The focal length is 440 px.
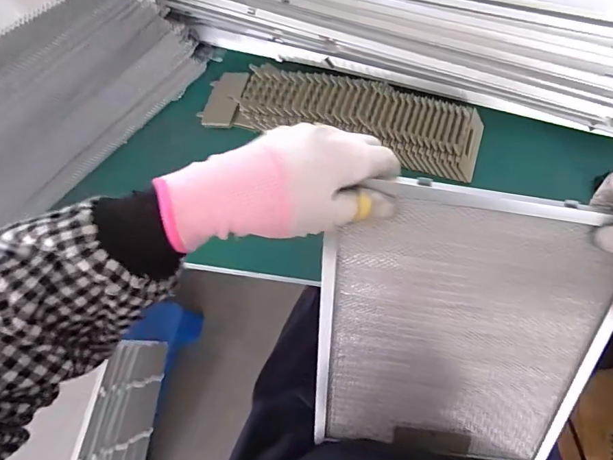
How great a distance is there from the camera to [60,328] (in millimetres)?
291

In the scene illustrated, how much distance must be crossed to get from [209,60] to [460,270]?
47.1 centimetres

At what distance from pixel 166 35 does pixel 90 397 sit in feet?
2.19

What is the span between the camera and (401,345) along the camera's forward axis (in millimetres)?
424

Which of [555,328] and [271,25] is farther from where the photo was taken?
[271,25]

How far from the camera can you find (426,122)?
0.50 metres

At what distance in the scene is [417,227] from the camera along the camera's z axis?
0.34 m

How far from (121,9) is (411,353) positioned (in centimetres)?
48.5

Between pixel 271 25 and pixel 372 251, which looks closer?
pixel 372 251

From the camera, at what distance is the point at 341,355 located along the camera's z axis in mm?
441

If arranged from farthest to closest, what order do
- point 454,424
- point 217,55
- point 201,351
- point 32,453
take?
1. point 201,351
2. point 32,453
3. point 217,55
4. point 454,424

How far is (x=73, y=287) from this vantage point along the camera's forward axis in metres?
0.28

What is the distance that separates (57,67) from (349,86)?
0.32 meters

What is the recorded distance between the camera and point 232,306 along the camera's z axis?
1.33 metres

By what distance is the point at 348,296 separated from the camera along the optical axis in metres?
0.39

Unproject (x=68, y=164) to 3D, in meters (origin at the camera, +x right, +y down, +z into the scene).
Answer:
(-0.280, -0.082, 0.589)

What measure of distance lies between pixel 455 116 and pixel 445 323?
0.827 feet

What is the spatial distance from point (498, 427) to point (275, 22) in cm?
53.3

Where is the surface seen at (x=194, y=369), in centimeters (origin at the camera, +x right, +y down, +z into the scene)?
(-29.3, 38.5, 133.3)

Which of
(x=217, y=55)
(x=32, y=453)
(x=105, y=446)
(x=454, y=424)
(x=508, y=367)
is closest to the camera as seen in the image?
(x=508, y=367)

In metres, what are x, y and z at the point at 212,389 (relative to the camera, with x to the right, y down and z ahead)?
(-0.243, 0.444, 1.334)

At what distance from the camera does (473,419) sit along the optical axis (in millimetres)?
462

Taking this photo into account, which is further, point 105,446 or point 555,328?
point 105,446
